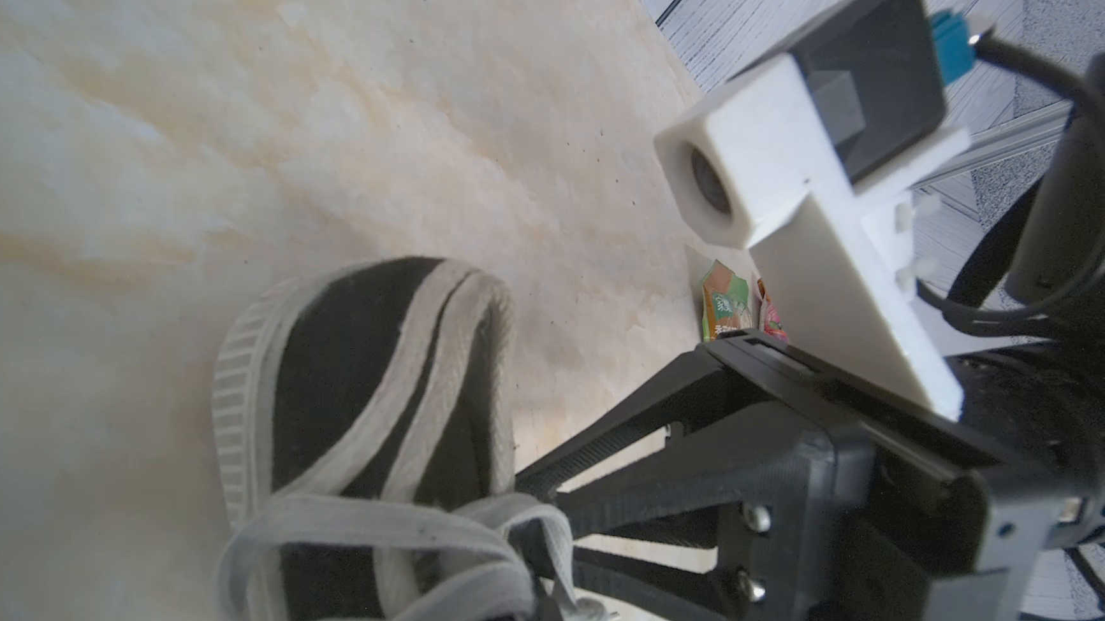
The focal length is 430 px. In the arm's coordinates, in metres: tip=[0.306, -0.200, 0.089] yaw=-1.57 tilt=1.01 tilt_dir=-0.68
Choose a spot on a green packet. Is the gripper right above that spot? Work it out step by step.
Green packet: at (724, 300)
Where the gripper would land: (356, 563)
Offset right in the image ≈ 0.319 m
Offset up in the image ≈ 0.171 m
Image right, in the arm's axes = (cos(yaw), sin(yaw)) = (cos(-1.57), sin(-1.57)) = (0.001, -1.000)
Image up, in the arm's axes = (-sin(yaw), cos(yaw)) = (1.000, 0.001)
Move = offset right × image right + offset up × image up = 0.319 × (0.001, -1.000) + 0.171 × (1.000, 0.001) = (0.171, -0.319) m
Goal = tip + move = (0.306, -0.200) + (0.171, -0.319) = (0.477, -0.519) m
Distance to move = √(0.171² + (-0.319)²) = 0.362 m
Lined up (within 0.02 m)? 0.362 ≥ 0.02, so no
